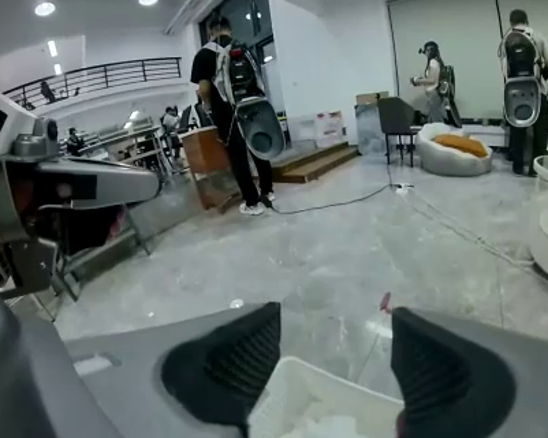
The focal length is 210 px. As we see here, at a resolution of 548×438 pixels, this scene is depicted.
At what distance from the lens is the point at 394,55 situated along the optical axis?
2.362m

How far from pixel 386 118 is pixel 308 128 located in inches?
84.49

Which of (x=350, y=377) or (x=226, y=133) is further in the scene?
(x=226, y=133)

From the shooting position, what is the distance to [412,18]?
187.9 cm

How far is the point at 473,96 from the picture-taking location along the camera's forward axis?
5.941 feet

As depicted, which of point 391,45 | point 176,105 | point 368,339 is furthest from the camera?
point 176,105

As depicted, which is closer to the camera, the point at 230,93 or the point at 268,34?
the point at 230,93

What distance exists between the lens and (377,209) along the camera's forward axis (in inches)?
51.83

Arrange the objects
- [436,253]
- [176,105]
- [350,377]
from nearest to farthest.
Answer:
[350,377]
[436,253]
[176,105]

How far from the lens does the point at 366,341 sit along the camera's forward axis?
1.852 ft

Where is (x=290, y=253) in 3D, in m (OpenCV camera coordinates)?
(0.087, 0.189, 1.149)

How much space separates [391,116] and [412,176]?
2.377 feet

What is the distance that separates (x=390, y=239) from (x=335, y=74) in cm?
346.3

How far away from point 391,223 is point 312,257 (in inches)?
21.34

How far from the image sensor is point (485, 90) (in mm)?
1637

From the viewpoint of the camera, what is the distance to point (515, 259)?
518mm

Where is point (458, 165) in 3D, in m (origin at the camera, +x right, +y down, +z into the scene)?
(1.675, -0.489, 1.381)

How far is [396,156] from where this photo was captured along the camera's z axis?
250.0 centimetres

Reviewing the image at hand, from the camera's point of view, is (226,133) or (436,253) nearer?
(436,253)

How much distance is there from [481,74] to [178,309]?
13.802ft

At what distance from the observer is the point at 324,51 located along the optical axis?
9.913 feet

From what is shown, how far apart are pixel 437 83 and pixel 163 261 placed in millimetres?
3438

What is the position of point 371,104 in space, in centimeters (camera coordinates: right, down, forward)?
(132.3, -167.0, 248.5)
